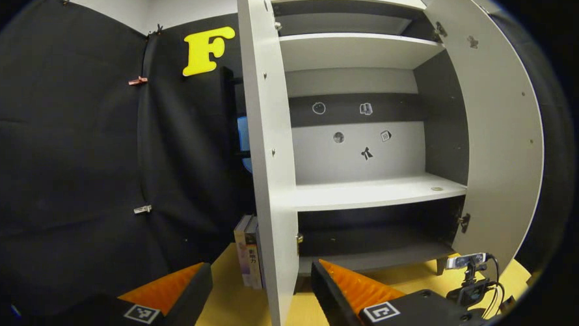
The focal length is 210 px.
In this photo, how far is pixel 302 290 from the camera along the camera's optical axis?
0.514m

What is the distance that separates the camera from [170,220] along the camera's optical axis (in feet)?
2.768

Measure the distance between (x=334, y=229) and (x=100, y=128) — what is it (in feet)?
3.244

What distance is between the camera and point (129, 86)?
695 millimetres

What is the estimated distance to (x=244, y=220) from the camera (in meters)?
0.648

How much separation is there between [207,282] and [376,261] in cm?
48.7

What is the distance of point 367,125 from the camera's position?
0.686 m

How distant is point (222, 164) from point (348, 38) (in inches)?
29.58

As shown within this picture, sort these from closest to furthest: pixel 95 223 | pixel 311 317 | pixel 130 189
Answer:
pixel 311 317, pixel 95 223, pixel 130 189

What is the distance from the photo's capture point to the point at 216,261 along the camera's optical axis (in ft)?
2.232

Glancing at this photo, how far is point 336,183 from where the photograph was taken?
0.660 metres

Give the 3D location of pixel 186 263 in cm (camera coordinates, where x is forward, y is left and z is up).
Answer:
(86.3, 51.6, -59.3)

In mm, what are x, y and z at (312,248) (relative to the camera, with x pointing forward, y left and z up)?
(572, -76, -286)

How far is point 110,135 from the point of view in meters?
0.604

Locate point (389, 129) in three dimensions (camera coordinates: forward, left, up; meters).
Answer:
(0.679, -0.361, 0.137)

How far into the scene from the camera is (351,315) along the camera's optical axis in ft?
0.232

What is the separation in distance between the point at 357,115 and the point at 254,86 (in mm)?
568

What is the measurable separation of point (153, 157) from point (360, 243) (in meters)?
0.927

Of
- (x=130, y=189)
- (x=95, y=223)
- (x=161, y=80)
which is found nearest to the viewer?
(x=95, y=223)

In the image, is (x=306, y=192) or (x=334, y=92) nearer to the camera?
(x=306, y=192)

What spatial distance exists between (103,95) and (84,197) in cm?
46.9

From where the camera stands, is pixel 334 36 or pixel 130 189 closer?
pixel 334 36

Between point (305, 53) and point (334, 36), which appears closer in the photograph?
point (334, 36)
